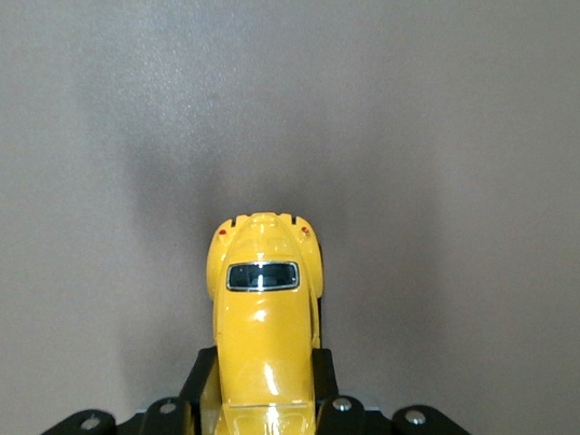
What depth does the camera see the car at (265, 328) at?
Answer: The picture puts the car at (265, 328) at a depth of 154mm.
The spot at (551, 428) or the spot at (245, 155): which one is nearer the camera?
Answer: Between the spot at (245, 155) and the spot at (551, 428), the nearer to the camera turns out to be the spot at (245, 155).
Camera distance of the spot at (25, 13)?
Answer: Along the camera's viewing axis, the spot at (25, 13) is 160mm out.
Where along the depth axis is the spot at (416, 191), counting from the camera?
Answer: In camera coordinates, the spot at (416, 191) has a depth of 185mm.
